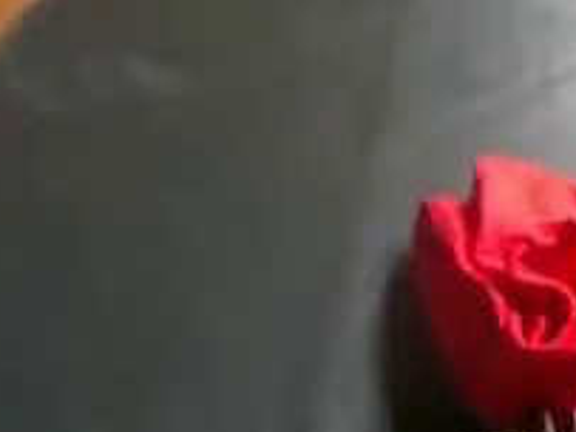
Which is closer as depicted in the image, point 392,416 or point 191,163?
point 392,416

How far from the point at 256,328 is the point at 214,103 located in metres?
0.106

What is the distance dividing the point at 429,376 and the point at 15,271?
0.106m

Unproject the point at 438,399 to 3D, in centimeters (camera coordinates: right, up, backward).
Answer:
(3.8, -4.6, -23.4)

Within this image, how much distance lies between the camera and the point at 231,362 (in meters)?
0.235

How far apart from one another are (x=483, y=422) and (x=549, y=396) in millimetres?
20

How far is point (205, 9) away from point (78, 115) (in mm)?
89

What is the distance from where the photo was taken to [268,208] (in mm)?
284

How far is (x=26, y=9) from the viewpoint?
364 millimetres

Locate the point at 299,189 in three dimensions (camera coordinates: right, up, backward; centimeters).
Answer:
(0.5, 0.8, -29.3)

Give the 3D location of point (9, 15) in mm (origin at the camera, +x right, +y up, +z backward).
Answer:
(-94, 70, -359)

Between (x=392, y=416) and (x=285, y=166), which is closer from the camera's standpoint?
(x=392, y=416)

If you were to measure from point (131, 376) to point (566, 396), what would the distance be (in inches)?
4.10

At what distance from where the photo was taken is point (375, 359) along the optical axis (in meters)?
0.239

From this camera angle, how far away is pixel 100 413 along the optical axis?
0.221 meters

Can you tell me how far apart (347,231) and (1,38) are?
145mm

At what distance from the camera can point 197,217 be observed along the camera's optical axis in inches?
10.97

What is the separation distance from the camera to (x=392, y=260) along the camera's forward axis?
271 mm

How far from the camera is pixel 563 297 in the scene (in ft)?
0.785

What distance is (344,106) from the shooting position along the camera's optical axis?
33.4 centimetres
